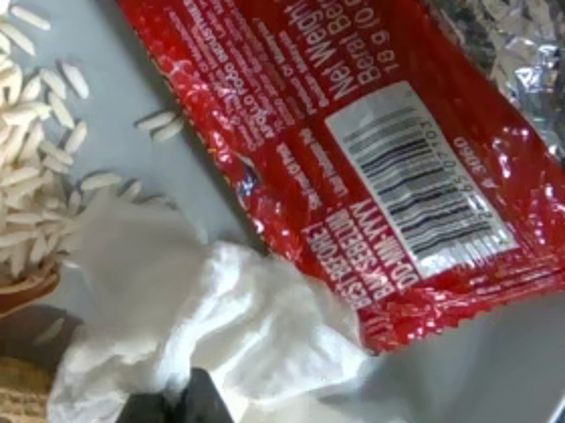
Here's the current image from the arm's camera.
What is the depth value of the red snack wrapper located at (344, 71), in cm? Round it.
10 cm.
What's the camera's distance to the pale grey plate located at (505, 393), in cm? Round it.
13 cm.
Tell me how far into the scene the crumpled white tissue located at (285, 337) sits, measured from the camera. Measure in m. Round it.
0.11 m.
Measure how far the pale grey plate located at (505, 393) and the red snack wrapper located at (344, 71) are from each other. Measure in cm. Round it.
7 cm.
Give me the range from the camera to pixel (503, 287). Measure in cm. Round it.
12 cm.
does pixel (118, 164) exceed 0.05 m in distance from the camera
Yes.
